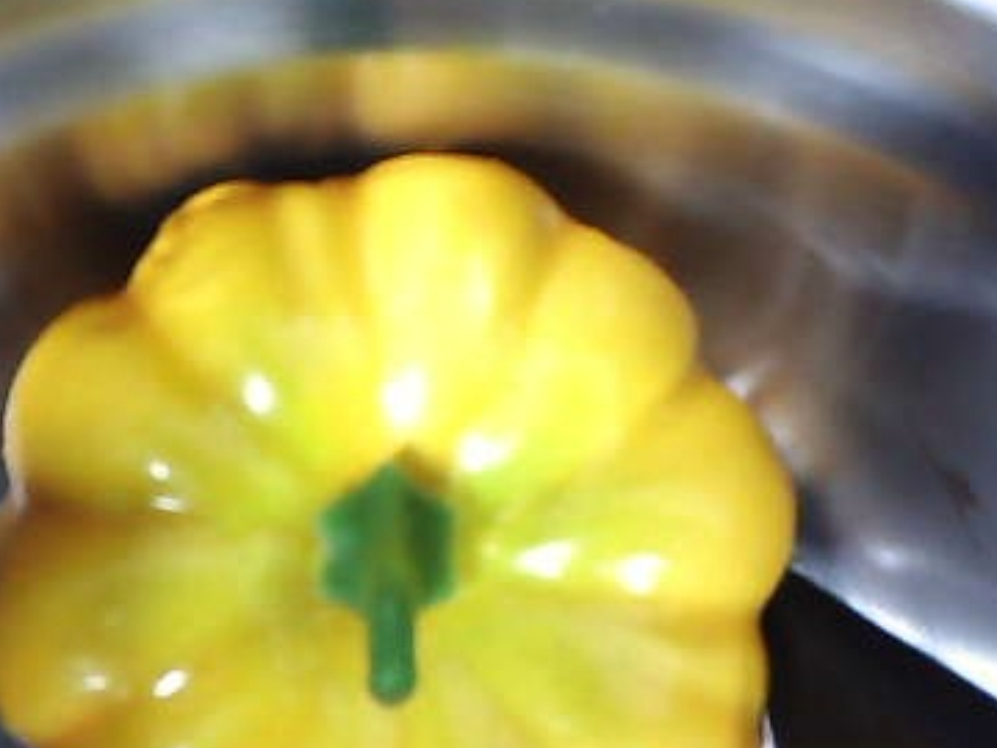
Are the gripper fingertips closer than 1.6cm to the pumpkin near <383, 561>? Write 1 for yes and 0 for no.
0
